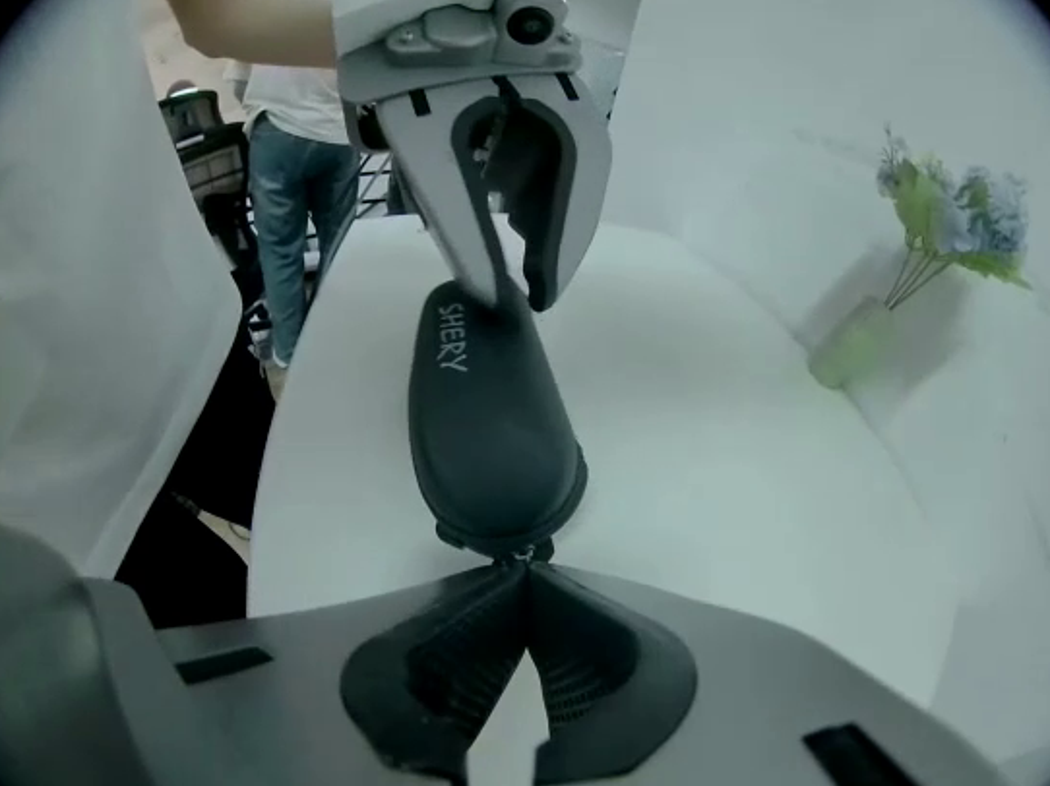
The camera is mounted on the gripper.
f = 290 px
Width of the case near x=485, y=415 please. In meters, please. 0.069 meters
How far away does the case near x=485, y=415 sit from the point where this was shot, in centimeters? 11.8 centimeters
